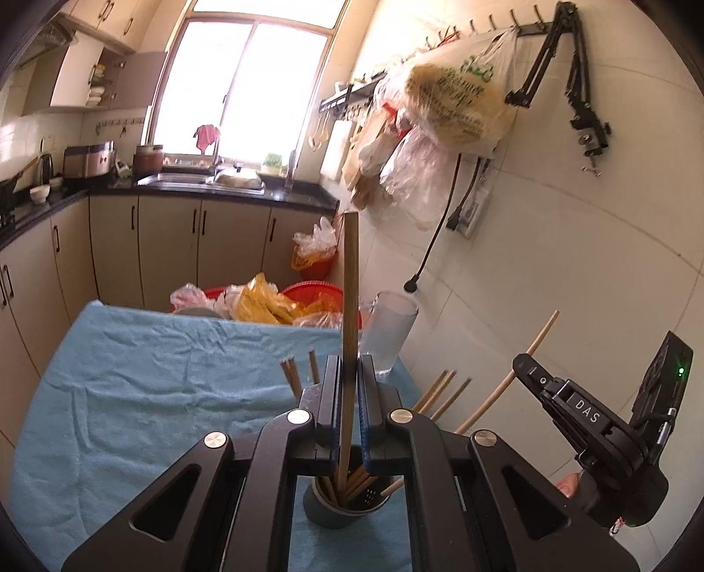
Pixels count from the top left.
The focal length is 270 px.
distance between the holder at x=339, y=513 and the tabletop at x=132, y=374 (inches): 14.5
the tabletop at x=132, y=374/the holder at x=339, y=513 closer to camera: holder
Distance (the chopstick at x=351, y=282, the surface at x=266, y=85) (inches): 78.8
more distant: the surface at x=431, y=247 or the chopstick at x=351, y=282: surface at x=431, y=247
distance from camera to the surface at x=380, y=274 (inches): 35.9
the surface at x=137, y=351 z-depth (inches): 14.0
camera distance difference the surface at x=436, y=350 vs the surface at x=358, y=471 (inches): 15.4
